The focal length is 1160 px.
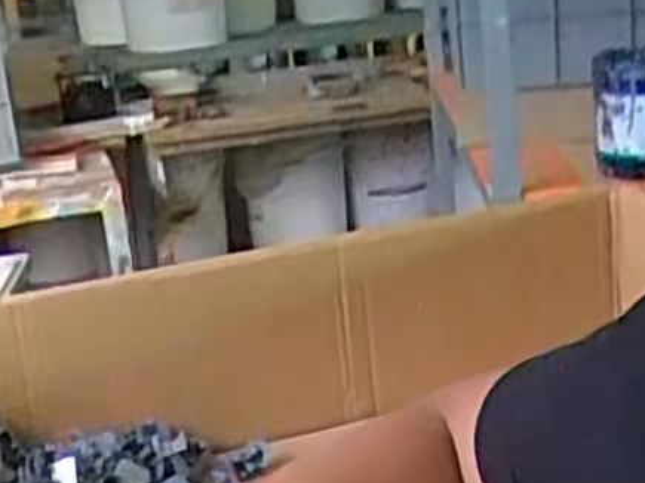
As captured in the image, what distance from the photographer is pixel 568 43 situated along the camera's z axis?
2.016 metres

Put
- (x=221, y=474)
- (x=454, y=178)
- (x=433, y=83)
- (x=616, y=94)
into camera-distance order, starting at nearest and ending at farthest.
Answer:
1. (x=221, y=474)
2. (x=616, y=94)
3. (x=433, y=83)
4. (x=454, y=178)

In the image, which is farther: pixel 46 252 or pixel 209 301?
pixel 46 252

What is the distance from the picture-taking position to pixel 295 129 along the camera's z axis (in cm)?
271.6

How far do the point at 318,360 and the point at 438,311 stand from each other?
11.5 centimetres

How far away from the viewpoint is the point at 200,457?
3.066 feet

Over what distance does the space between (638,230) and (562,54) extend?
1.012 metres

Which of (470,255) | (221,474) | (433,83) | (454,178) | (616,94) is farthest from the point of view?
(454,178)

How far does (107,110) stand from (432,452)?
2.308 metres

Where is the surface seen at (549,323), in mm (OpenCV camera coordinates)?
(214, 78, 1101)

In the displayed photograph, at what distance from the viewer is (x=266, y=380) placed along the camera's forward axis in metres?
1.027

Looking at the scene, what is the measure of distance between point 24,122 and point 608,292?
4.791 ft

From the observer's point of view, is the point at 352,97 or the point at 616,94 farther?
the point at 352,97

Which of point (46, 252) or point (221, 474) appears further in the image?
point (46, 252)

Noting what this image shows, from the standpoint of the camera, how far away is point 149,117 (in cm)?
261.2

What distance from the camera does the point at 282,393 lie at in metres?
1.045

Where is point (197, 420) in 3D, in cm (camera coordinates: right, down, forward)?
(-11.0, 15.8, 102.6)

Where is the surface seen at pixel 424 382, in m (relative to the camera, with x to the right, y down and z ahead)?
(0.095, 0.131, 1.079)

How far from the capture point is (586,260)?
1.076m

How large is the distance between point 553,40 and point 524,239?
3.447 ft

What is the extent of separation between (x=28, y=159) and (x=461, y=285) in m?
1.373

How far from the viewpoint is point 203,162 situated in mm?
2805

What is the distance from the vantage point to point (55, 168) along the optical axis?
2.297 metres
